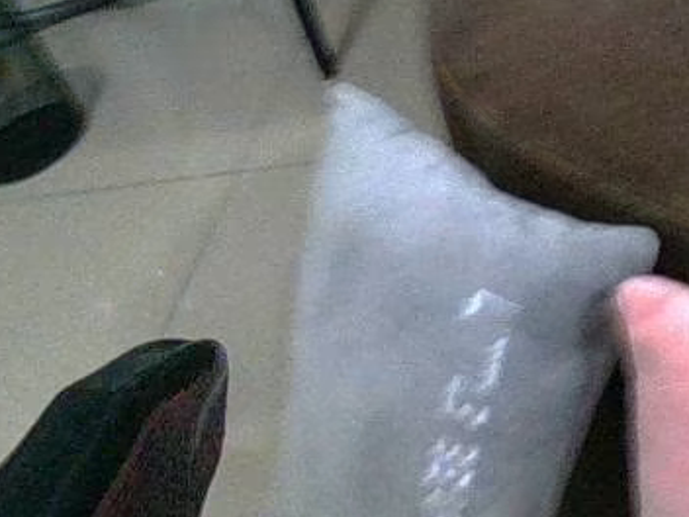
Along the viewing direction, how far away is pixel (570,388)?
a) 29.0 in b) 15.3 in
b
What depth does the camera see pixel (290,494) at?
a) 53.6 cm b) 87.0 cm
a
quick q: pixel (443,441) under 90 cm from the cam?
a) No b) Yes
b
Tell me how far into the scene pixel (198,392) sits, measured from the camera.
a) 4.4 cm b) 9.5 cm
b
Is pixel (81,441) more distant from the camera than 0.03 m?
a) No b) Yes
b
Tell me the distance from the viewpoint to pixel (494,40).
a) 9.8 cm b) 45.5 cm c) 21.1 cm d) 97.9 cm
b
